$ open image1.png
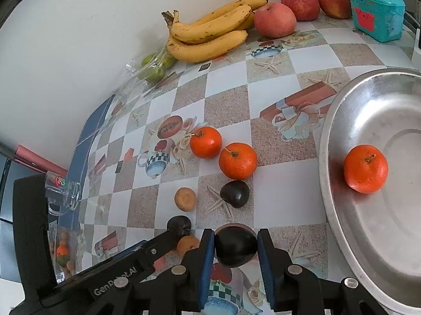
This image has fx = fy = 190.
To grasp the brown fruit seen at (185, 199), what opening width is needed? Something like 24 millimeters.
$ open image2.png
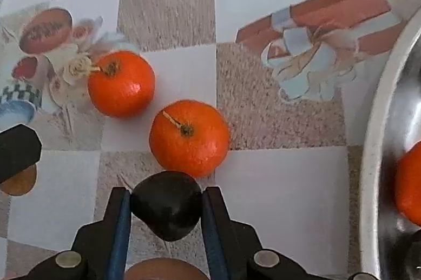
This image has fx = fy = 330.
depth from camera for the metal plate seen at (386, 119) Roughly 110 millimeters.
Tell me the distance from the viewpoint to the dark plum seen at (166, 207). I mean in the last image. The dark plum seen at (166, 207) sits about 115 millimeters away.
